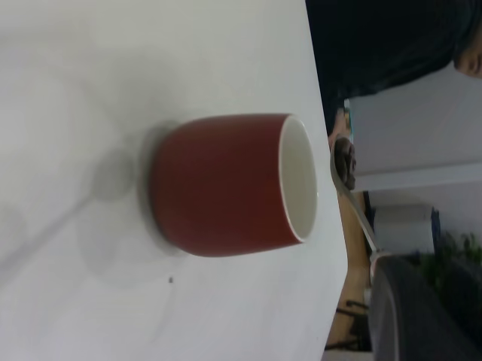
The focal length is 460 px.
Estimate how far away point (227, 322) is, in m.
0.38
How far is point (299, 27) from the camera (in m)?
0.68
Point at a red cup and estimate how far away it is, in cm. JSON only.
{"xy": [233, 177], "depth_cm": 25.9}
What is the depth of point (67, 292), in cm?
22.6
